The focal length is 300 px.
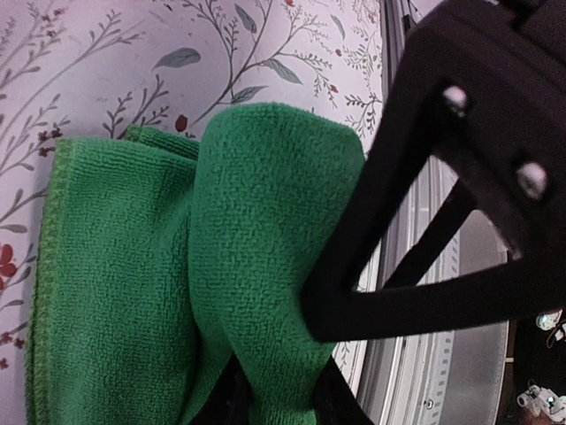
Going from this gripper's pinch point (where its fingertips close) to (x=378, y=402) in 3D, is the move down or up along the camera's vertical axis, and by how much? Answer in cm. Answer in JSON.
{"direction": "down", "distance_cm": 8.8}

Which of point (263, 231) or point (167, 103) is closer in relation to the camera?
point (263, 231)

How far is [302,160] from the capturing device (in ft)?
0.26

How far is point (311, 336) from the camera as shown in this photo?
7.5cm

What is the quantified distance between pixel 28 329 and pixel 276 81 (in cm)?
16.7

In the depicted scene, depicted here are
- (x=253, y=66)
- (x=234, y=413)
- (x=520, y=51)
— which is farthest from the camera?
(x=253, y=66)

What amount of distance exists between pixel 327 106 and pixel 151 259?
0.15 metres

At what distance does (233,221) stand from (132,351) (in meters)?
0.06

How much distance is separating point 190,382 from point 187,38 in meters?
0.15

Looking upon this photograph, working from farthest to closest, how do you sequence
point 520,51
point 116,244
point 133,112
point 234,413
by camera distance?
1. point 133,112
2. point 116,244
3. point 234,413
4. point 520,51

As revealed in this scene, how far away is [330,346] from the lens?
7.8cm

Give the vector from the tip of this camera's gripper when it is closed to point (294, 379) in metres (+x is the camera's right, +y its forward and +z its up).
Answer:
(0.003, -0.020, 0.005)

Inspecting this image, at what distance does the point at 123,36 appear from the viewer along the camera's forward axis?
0.357 ft

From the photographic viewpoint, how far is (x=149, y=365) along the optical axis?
84mm

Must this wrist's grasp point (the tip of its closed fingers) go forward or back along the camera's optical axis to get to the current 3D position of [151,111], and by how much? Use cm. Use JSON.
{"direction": "forward", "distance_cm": 2.1}

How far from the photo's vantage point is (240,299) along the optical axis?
7.4 centimetres

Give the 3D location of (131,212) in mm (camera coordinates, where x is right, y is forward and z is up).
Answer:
(-49, 92, -2)

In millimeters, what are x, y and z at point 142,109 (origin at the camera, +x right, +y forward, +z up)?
(-57, 112, 41)

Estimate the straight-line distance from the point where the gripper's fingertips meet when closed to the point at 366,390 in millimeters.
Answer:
137

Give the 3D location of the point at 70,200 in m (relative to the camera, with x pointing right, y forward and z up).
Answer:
(-0.066, 0.079, 0.002)

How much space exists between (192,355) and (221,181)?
0.06m

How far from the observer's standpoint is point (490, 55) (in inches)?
1.55

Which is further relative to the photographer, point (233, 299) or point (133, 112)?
point (133, 112)

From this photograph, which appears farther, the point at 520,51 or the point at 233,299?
the point at 233,299

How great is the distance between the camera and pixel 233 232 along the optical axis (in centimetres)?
7.6

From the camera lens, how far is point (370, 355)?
0.19 meters
